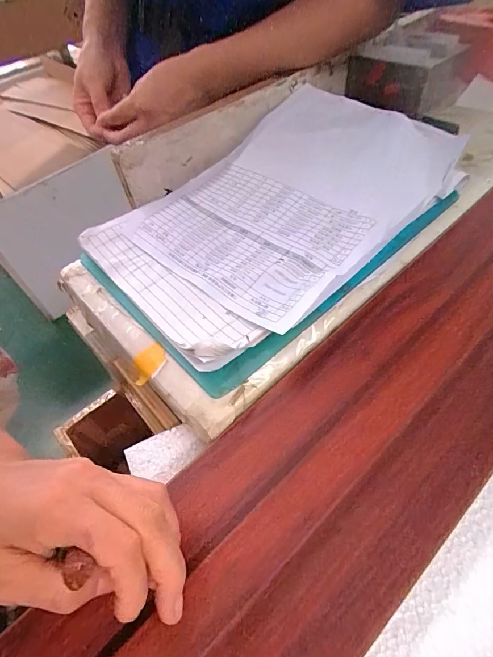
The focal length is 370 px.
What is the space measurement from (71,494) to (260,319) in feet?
0.531

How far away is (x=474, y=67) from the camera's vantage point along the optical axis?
1.632 feet

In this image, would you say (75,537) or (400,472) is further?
(400,472)

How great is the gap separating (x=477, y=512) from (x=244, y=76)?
18.80 inches

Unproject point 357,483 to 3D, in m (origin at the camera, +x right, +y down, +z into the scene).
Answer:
(0.065, 0.091, 0.214)

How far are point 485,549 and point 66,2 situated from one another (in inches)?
61.92

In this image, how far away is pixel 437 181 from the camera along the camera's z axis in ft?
1.137

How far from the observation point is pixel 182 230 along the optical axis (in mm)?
345

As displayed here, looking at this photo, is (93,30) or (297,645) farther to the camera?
(93,30)

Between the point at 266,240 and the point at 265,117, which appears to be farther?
the point at 265,117

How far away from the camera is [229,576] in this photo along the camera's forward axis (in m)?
0.192

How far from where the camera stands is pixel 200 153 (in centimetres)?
38.9

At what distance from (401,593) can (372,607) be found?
0.66 inches

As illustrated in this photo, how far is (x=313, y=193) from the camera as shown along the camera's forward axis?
34.5 cm

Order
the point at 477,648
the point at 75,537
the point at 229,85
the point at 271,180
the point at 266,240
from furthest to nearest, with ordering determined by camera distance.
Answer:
the point at 229,85 > the point at 271,180 > the point at 266,240 > the point at 477,648 > the point at 75,537

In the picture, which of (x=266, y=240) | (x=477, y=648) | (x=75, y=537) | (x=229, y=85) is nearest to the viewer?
(x=75, y=537)

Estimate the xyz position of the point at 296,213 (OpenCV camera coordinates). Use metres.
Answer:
(0.046, -0.106, 0.338)

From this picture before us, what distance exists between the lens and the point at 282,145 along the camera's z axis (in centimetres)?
39.3

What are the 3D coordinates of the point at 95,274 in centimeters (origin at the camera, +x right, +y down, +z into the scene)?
(-13.8, -4.9, 33.4)

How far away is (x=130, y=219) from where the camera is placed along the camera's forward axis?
363mm

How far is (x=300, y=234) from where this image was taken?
0.321 metres

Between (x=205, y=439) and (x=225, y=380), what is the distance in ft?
0.140

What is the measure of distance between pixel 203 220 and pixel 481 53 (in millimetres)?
480
